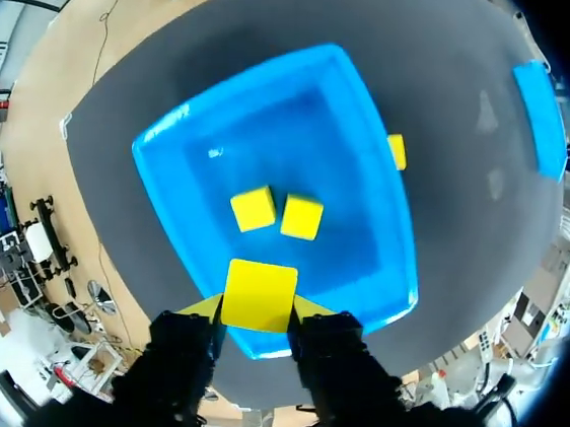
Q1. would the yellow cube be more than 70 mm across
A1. no

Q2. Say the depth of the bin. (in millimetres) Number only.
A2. 197

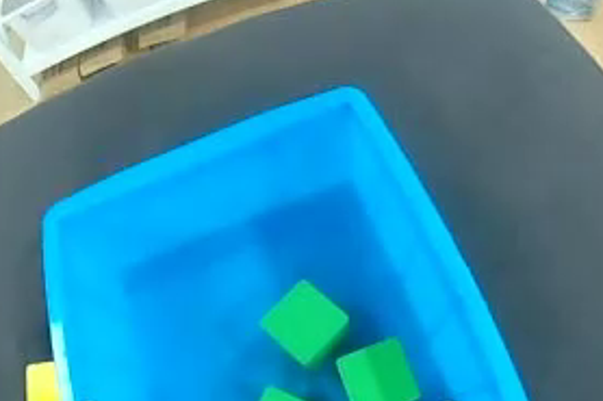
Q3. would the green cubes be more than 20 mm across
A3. yes

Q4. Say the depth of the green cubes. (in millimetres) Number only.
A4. 203

